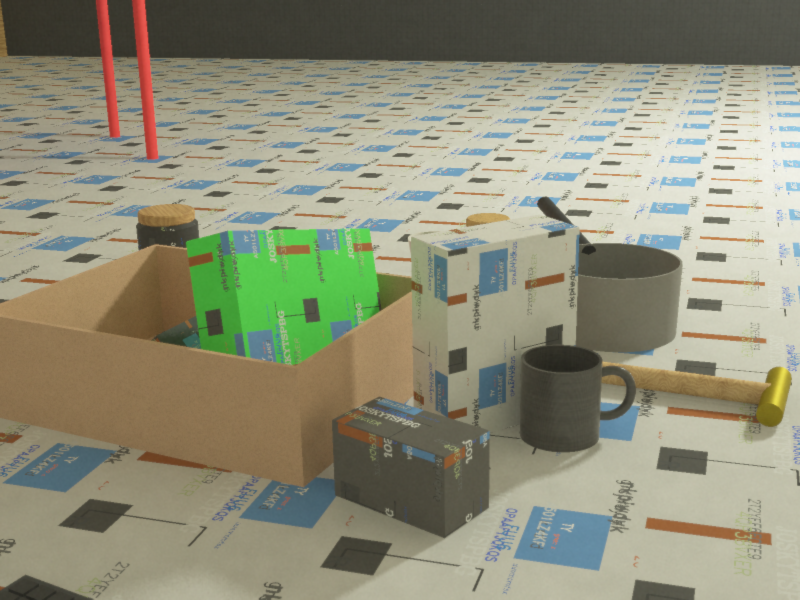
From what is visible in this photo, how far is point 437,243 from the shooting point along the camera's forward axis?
1.062 m

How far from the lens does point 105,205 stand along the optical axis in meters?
2.167

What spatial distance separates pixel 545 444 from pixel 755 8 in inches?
144.89

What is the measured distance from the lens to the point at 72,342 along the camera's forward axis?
110.1 centimetres

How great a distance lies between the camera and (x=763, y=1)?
14.005 ft

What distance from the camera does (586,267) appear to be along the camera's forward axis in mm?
1472

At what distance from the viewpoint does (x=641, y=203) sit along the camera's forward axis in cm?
209.7

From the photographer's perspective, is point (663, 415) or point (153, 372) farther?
point (663, 415)

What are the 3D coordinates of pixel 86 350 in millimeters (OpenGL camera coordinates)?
(-317, -51, -1096)

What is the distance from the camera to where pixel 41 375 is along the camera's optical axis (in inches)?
44.72

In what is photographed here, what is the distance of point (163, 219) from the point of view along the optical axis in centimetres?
151.3

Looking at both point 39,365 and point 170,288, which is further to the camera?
point 170,288

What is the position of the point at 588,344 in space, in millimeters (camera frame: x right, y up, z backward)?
(235, -55, -1348)

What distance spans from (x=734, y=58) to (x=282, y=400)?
381.8 centimetres

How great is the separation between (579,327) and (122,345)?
0.570 meters

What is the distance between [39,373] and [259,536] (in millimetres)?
350

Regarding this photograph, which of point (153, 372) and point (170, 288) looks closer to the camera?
point (153, 372)
